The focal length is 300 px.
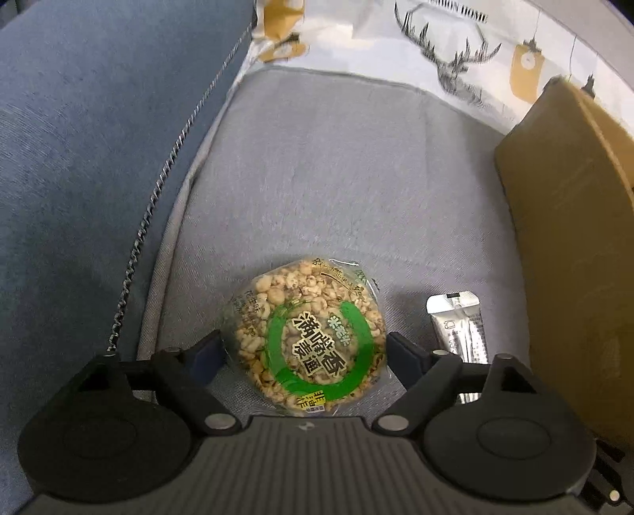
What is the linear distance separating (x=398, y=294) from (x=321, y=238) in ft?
0.215

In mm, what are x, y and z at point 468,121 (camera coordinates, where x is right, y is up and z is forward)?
(184, 167, 272)

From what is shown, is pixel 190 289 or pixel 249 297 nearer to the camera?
pixel 249 297

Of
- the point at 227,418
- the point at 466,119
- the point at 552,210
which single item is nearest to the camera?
the point at 227,418

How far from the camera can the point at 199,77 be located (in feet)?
0.582

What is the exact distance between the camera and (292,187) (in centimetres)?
21.8

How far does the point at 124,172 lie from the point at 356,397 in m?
0.162

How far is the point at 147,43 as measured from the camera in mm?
105

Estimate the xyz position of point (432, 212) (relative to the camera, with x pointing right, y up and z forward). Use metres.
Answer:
(0.100, 0.043, 0.221)

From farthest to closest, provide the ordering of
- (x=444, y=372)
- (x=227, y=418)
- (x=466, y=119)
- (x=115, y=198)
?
(x=466, y=119) > (x=115, y=198) > (x=444, y=372) > (x=227, y=418)

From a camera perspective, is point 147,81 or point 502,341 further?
point 502,341

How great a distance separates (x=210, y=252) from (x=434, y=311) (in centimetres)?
15.3

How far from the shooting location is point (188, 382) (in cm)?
7.8

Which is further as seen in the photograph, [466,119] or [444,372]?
[466,119]

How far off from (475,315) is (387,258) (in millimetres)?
74

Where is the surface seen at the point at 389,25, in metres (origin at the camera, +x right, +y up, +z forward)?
(0.113, 0.338, 0.299)

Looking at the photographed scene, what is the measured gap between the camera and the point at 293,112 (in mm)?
245

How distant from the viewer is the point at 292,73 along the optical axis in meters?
0.264

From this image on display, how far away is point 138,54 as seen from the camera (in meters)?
0.101

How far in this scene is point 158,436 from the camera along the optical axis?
4.9 centimetres

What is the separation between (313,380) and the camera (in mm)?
135

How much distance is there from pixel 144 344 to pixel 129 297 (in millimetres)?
34

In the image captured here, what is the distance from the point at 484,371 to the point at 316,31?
0.403m
